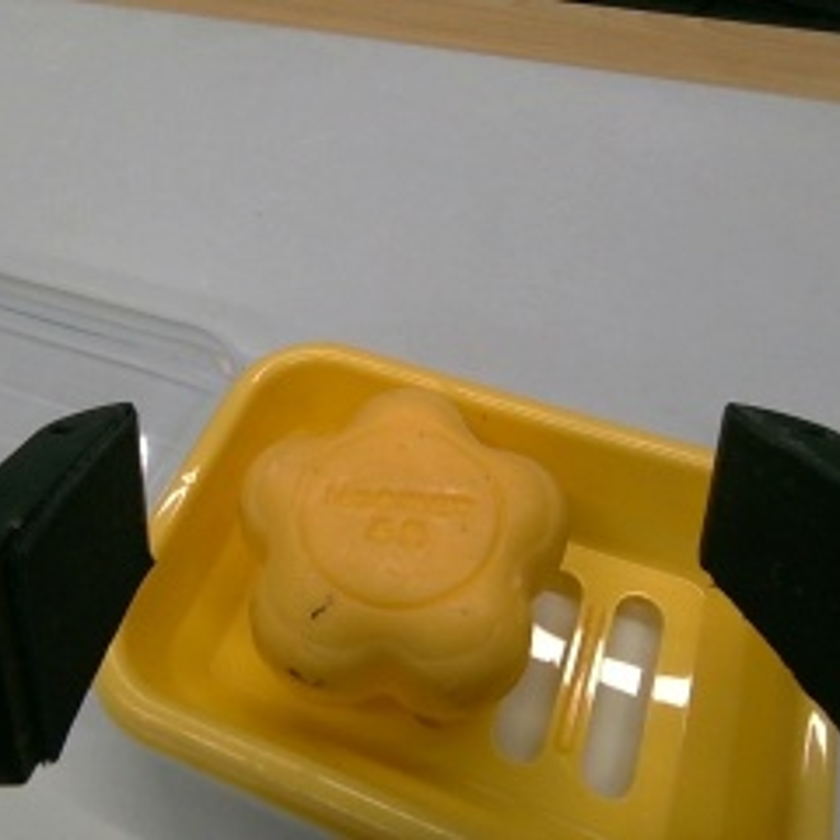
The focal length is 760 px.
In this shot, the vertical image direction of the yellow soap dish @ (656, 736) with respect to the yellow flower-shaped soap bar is down.
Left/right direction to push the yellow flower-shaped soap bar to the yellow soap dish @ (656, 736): right.
